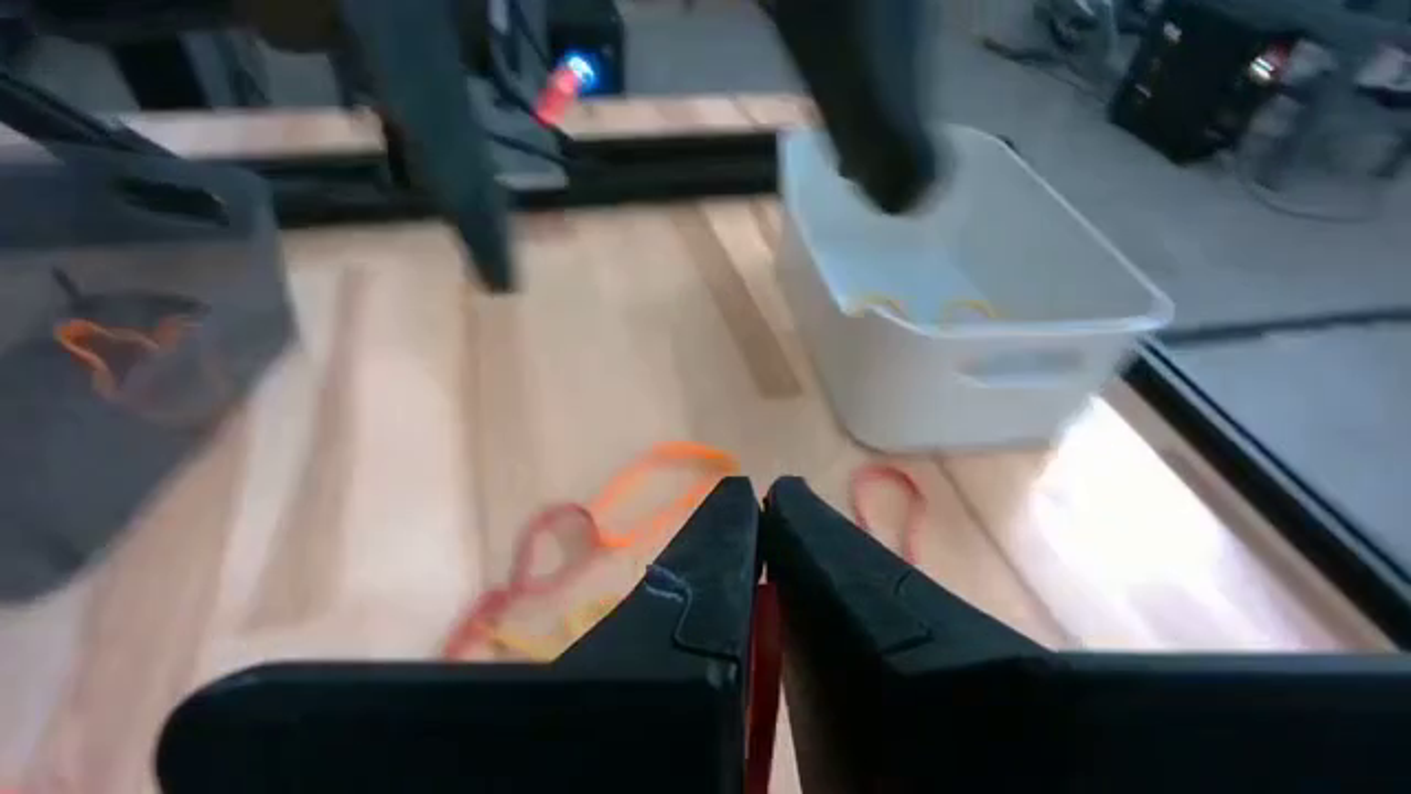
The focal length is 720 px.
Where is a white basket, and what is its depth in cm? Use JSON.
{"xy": [949, 378], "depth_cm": 30.8}
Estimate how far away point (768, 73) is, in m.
2.931
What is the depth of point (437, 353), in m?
0.375
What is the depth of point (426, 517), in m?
0.300
